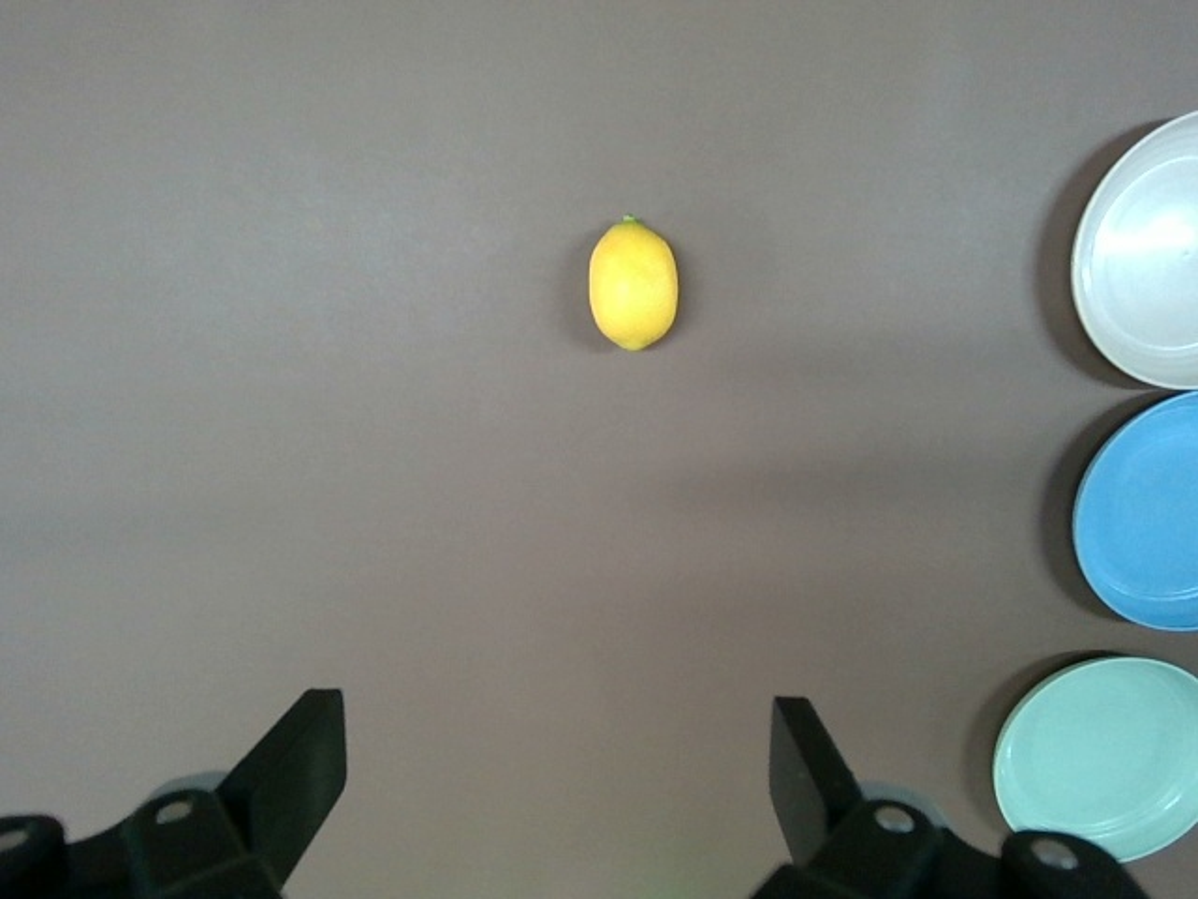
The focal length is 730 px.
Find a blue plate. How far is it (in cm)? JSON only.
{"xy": [1137, 497], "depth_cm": 57.3}
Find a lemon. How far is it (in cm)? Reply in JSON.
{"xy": [633, 272], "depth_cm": 48.9}
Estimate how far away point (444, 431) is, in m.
0.569
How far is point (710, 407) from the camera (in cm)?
56.7
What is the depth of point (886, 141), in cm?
52.6
